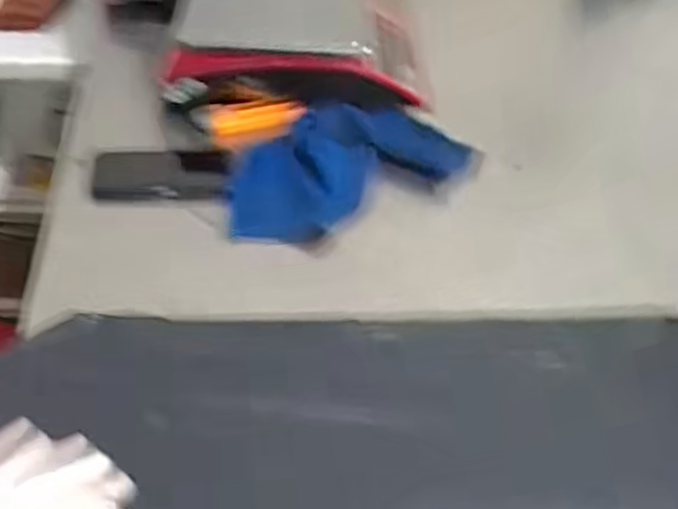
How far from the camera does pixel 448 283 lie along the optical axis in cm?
74.3

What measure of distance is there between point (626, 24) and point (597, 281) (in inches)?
26.64

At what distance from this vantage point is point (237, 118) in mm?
861

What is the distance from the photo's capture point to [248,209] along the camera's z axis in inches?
30.78

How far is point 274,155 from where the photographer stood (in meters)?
0.806

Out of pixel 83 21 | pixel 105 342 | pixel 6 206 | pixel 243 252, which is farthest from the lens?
pixel 6 206

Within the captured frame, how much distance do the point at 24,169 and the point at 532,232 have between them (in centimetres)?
95.6

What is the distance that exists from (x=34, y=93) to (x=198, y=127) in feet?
1.331

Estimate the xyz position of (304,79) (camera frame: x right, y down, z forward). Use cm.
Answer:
(-4.1, -19.0, 84.9)

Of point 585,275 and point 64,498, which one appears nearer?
point 64,498

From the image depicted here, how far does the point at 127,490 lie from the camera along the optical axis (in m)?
0.541

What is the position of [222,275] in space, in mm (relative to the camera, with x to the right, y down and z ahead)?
(-116, 20, 752)

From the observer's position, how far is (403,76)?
2.918ft

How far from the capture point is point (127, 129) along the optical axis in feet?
3.788

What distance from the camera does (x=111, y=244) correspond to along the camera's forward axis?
772 millimetres

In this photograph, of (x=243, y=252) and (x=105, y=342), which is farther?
(x=243, y=252)

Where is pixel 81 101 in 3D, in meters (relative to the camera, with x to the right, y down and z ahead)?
(-0.393, -0.236, 1.128)

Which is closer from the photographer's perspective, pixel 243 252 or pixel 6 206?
pixel 243 252

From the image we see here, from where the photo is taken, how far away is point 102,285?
774mm

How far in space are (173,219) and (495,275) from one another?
31.6 cm

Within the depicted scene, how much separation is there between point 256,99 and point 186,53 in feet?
0.308

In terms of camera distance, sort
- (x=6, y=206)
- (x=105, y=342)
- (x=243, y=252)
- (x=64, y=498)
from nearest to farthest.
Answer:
(x=64, y=498), (x=105, y=342), (x=243, y=252), (x=6, y=206)

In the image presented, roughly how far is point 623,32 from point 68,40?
2.869ft
